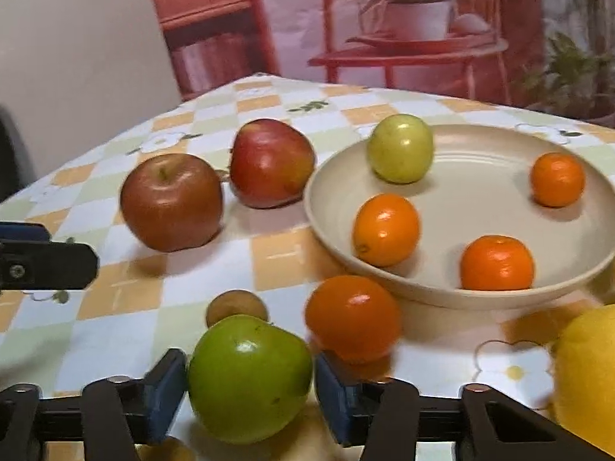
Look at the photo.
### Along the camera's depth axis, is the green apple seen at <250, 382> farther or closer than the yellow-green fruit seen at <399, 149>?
closer

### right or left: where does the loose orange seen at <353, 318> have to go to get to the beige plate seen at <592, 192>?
right

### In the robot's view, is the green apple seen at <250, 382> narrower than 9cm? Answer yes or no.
Yes

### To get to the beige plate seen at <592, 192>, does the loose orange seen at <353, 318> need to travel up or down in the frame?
up

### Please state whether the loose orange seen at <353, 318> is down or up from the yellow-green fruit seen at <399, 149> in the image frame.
down

